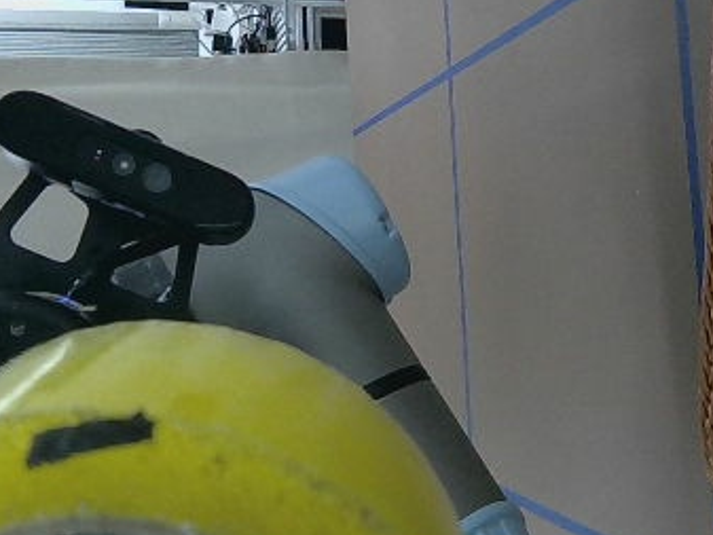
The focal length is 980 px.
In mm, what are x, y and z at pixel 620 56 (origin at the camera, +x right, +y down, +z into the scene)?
(180, -144, 657)

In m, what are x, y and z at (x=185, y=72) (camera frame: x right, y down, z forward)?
(-0.334, -0.379, 1.877)

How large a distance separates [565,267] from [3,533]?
665mm

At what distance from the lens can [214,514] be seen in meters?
0.130

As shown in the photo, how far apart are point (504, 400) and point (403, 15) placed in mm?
477

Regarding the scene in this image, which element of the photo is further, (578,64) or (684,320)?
(578,64)

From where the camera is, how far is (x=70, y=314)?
0.983ft

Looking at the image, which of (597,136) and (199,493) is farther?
(597,136)

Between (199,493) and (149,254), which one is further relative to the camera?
(149,254)

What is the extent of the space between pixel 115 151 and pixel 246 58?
5.451 ft

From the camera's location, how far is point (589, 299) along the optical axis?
72.8 centimetres

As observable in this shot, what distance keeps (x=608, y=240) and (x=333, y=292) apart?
0.334 meters

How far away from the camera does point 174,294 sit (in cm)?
33.1

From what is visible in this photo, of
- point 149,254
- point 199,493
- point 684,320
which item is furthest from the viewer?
point 684,320

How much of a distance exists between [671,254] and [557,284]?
0.541 feet

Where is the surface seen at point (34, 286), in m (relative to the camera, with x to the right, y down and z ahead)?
(-0.105, 0.006, 0.321)

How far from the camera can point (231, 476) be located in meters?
0.131

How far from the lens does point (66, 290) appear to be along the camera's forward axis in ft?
1.059

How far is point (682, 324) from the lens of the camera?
61.1 cm

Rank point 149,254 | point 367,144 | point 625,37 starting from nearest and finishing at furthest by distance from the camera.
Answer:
1. point 149,254
2. point 625,37
3. point 367,144

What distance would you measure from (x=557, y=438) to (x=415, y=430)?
0.412 metres

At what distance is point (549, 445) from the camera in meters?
0.808

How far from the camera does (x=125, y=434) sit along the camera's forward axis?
0.132 meters
